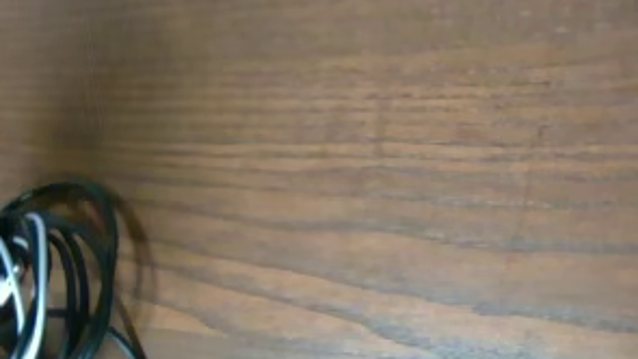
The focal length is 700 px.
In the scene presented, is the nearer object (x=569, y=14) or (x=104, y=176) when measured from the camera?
(x=569, y=14)

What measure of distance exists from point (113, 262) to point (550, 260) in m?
0.209

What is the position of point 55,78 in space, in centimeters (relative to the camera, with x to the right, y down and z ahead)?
(-13.8, -5.2, 38.2)

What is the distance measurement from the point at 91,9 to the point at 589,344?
0.290 metres

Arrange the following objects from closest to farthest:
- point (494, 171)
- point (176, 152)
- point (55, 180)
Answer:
point (494, 171) < point (176, 152) < point (55, 180)

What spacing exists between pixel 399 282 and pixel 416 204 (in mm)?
34

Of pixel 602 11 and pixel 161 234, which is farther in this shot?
pixel 161 234

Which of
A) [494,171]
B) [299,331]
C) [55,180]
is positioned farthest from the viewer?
[55,180]

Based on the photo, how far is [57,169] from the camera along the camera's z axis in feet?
1.238

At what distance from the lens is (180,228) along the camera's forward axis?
13.49 inches

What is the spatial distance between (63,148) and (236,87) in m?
0.107

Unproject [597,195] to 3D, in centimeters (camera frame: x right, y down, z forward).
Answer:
(10.7, 0.6, 26.4)

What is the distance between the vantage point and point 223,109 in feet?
1.105

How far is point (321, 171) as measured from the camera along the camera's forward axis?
31.4cm

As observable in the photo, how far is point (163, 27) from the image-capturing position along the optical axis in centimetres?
35.5

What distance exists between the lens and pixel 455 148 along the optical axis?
28.9 centimetres

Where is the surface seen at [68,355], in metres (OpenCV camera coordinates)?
(-0.121, 0.086, 0.339)

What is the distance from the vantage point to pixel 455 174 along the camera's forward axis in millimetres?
288

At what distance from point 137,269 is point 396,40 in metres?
0.168

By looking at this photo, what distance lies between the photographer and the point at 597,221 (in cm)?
26.3

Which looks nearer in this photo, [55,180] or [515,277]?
[515,277]

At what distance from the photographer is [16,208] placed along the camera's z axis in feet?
1.240

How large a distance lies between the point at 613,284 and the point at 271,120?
0.163 m
